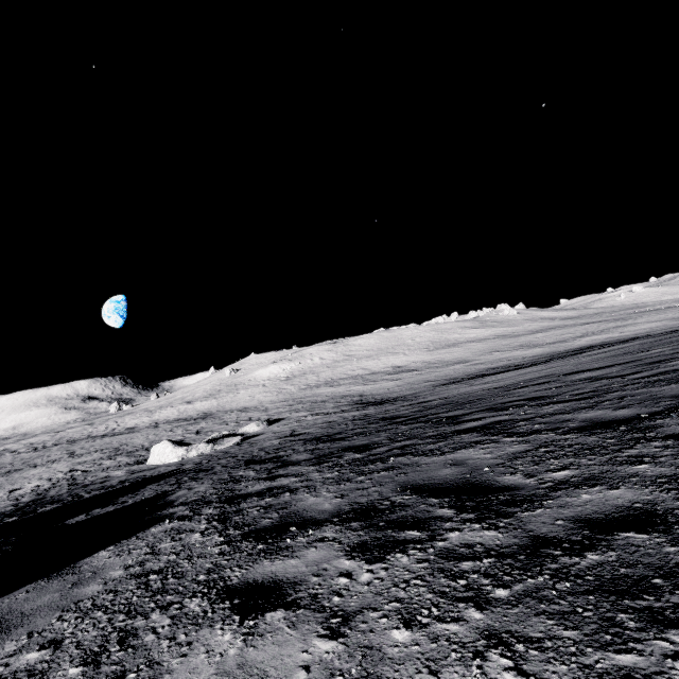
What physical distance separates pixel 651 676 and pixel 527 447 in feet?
10.5

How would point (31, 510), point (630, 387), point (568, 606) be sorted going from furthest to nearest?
point (31, 510) → point (630, 387) → point (568, 606)

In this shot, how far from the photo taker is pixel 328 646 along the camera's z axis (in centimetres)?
161

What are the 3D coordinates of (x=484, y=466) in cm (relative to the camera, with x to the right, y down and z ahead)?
(160, 140, 375)

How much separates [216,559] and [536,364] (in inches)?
995

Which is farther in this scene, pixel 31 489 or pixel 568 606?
pixel 31 489

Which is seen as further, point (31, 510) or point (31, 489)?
point (31, 489)

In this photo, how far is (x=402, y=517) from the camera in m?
2.92

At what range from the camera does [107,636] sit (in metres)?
2.21

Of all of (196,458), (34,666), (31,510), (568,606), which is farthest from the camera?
(196,458)

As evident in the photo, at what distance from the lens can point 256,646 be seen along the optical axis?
5.71ft

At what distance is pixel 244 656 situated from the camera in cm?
169

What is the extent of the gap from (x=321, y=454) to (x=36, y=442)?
239 ft

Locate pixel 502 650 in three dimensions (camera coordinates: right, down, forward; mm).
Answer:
(649, 1241, 1353)

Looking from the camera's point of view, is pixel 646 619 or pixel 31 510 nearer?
pixel 646 619

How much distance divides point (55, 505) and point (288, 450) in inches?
333

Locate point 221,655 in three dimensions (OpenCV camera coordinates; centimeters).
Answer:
(-61, 162, 174)

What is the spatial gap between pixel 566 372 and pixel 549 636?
12791 mm

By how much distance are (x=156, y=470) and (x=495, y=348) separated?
45.1 meters

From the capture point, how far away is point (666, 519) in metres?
1.96

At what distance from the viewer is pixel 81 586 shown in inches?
126

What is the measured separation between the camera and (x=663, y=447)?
3.03m

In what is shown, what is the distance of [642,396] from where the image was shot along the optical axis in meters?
5.23
